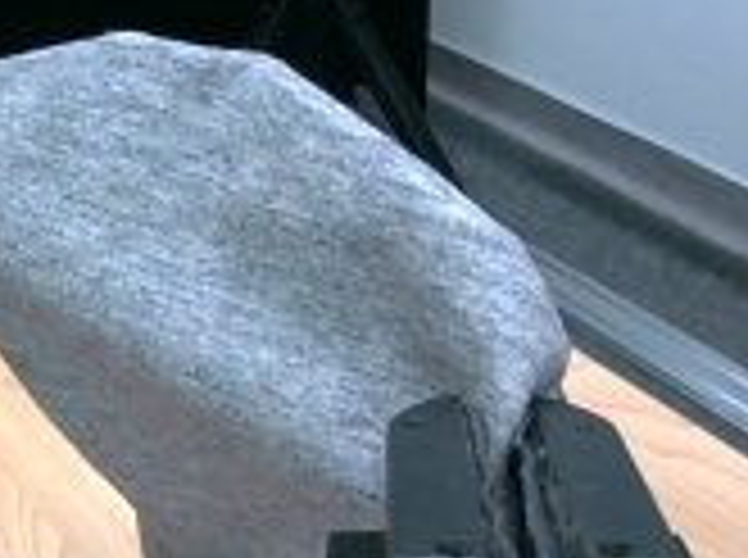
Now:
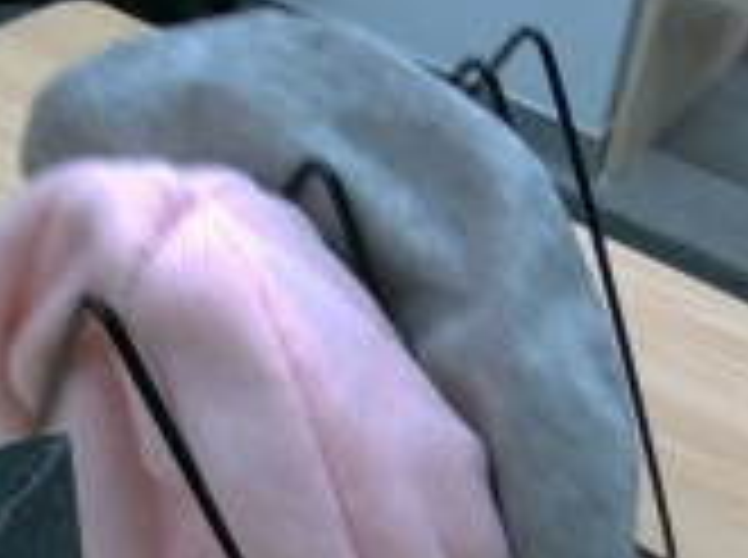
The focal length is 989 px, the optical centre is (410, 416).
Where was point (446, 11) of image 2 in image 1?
[647, 77]
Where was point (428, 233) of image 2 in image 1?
out of view
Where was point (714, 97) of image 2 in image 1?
out of view
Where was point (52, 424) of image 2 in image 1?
out of view
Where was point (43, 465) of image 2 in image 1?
on the gripper
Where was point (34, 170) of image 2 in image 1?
out of view
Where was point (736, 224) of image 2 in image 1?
out of view
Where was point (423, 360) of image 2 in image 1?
out of view
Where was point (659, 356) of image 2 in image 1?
out of view
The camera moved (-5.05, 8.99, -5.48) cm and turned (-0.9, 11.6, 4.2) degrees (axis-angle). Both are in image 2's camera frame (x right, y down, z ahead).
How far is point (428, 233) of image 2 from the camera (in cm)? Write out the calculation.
Match in image 1: out of view, so can't triangulate
Depth by eye ≈ 22.3 cm
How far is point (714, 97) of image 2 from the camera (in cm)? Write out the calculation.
Match in image 1: out of view, so can't triangulate
Depth by eye ≈ 176.4 cm
